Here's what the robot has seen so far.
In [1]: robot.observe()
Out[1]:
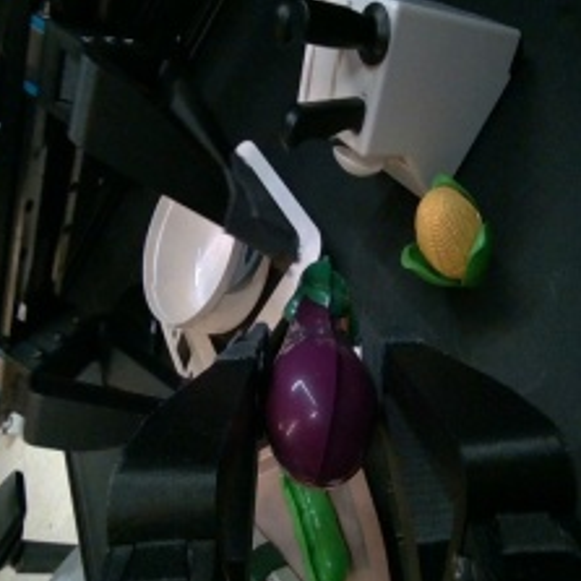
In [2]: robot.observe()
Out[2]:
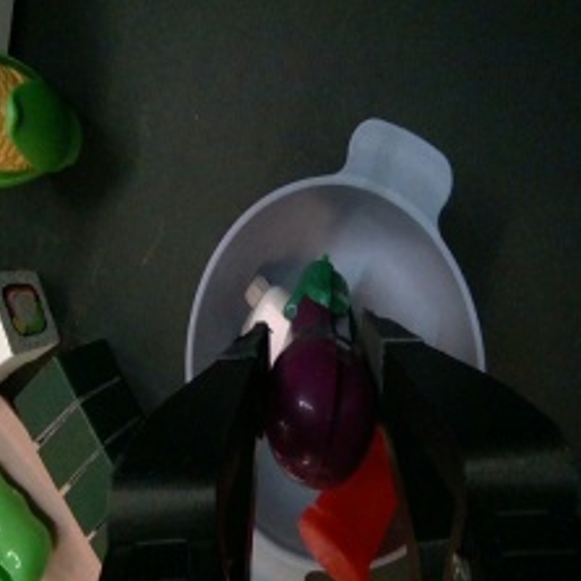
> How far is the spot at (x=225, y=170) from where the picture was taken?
209 mm
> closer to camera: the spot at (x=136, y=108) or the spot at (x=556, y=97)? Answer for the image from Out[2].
the spot at (x=556, y=97)
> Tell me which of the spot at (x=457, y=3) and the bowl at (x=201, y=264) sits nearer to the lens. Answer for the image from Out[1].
the spot at (x=457, y=3)
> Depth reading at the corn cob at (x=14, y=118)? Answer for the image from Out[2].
179 mm
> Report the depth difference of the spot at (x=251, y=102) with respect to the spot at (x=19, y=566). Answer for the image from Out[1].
-252 mm
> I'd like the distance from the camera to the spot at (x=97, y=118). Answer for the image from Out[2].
226 mm
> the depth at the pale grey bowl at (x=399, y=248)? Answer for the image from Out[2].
176 mm
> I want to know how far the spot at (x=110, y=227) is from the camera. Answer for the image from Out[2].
229 mm
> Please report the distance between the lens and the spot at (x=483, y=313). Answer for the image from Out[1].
275 mm
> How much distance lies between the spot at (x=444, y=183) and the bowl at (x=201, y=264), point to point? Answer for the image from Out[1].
259 mm
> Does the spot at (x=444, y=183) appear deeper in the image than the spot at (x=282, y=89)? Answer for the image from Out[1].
no
